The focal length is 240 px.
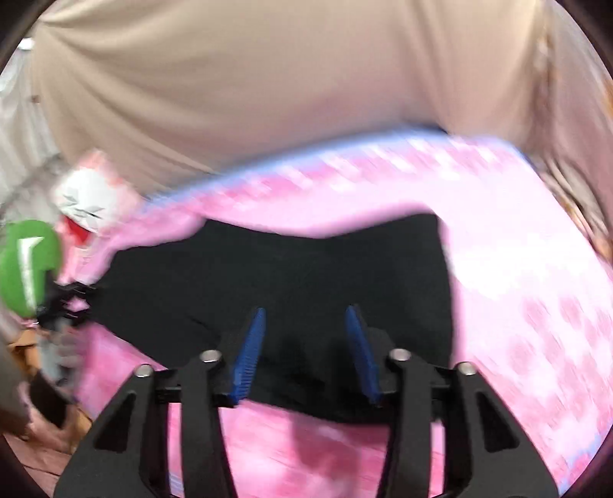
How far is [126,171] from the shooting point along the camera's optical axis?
24.77 inches

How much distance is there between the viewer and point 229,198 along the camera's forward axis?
0.479 meters

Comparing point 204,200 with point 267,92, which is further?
point 204,200

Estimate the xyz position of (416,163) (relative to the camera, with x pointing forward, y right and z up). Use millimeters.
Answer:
(368, 204, 157)

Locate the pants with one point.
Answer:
[326, 276]

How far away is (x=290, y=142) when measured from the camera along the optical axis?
496 mm

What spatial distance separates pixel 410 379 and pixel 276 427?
0.147 m

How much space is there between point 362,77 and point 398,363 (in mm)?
452

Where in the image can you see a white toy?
(84, 199)

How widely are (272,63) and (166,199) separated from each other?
1.747 ft

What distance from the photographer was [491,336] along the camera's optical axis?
0.482 ft

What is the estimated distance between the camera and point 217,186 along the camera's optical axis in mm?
554

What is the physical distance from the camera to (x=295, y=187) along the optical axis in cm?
42.2

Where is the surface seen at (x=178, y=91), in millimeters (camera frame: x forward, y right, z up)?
(367, -270, 344)

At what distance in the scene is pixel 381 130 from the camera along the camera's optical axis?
452 millimetres

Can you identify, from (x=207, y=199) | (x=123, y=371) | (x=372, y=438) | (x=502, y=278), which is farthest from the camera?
(x=207, y=199)

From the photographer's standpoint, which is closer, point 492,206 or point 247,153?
point 492,206

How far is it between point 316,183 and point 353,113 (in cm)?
17.8

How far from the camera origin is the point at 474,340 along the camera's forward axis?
0.498 feet
